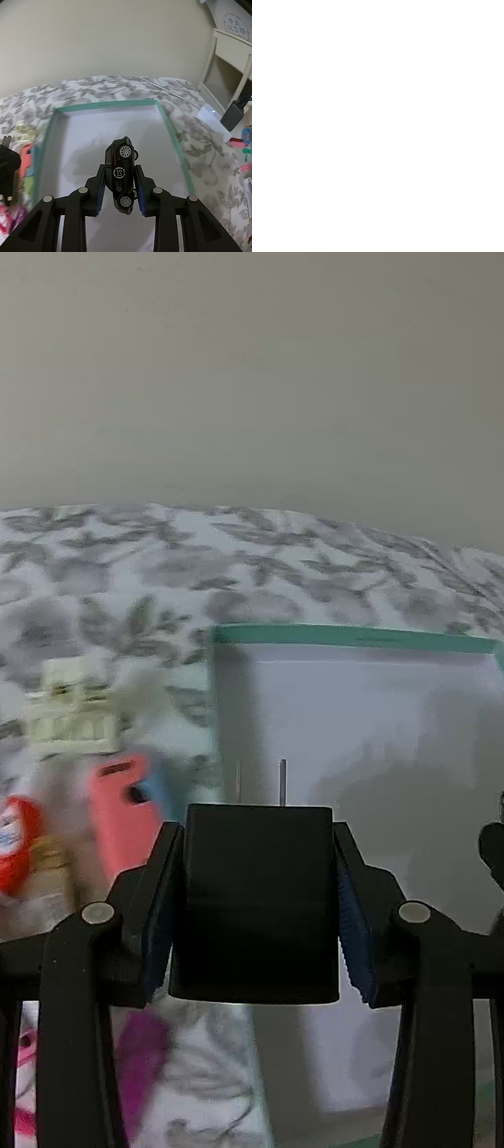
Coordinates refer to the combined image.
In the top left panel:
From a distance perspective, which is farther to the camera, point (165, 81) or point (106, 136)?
point (165, 81)

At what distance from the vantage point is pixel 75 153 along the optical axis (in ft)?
0.632

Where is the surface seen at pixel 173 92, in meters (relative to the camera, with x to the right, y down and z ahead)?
(0.150, -0.107, 0.346)

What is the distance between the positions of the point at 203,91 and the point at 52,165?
58.3cm

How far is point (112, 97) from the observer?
30.6cm

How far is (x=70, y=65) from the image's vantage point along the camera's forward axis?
14.29 inches

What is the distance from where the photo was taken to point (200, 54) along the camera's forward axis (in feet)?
1.169

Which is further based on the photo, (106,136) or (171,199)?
(106,136)

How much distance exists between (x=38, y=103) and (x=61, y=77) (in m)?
0.148

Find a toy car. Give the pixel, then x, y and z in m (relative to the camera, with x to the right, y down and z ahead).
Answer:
(122, 174), at (-0.002, 0.039, 0.089)

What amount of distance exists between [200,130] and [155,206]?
9.99 inches

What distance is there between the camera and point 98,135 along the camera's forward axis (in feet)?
0.729

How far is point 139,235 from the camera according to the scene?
0.112 metres

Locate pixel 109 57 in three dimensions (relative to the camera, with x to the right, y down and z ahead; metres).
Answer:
(-0.053, -0.242, 0.366)

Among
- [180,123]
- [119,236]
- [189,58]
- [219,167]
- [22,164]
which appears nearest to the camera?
[119,236]

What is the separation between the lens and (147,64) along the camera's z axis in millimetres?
396

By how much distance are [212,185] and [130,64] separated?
43.0cm

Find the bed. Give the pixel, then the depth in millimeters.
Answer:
(97, 85), 346 millimeters

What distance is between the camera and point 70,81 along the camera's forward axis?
1.211 feet

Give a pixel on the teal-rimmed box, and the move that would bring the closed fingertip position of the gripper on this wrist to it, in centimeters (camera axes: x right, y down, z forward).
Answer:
(167, 120), offset (8.7, -6.0, 9.7)
